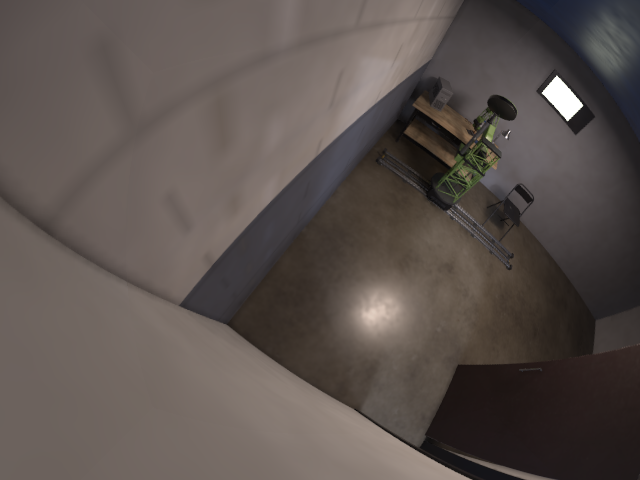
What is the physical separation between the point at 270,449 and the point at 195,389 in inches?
5.53

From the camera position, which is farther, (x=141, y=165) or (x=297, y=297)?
(x=297, y=297)

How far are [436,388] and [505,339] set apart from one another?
133.7 centimetres

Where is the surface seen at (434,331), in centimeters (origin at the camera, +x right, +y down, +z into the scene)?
(124.4, 99.4, 236.9)

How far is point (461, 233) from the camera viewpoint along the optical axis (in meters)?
2.98

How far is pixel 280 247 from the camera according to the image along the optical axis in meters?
2.08

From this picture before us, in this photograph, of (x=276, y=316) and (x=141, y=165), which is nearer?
(x=141, y=165)

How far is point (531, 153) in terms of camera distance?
256.5 cm

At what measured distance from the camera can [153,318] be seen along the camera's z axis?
44.5 centimetres

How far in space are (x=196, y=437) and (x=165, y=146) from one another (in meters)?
0.48

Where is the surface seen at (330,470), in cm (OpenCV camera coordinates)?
(1.7, 36.9, 27.4)

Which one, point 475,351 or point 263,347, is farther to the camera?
point 475,351

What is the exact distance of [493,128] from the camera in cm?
212.1

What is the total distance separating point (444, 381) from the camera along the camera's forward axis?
7.082 feet

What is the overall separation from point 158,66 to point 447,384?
3.12m

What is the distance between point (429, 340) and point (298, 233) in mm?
1794

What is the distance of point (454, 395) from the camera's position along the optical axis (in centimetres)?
194.9

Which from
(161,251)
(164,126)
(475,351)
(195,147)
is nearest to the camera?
(164,126)

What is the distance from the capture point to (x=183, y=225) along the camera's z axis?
625 millimetres

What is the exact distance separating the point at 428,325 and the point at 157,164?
8.859 ft

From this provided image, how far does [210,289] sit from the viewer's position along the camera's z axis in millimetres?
1137

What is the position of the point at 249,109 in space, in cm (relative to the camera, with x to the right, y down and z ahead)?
(-18.1, -33.5, 55.8)

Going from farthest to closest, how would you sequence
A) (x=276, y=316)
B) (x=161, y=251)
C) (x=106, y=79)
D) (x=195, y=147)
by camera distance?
(x=276, y=316), (x=161, y=251), (x=195, y=147), (x=106, y=79)
